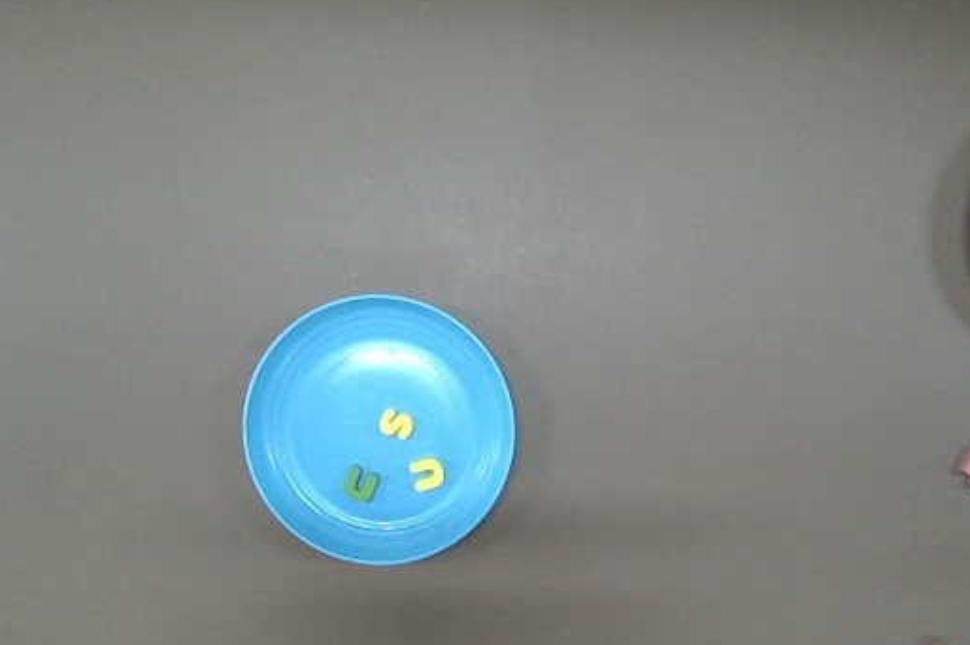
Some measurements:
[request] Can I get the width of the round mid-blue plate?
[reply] about 19.8 cm
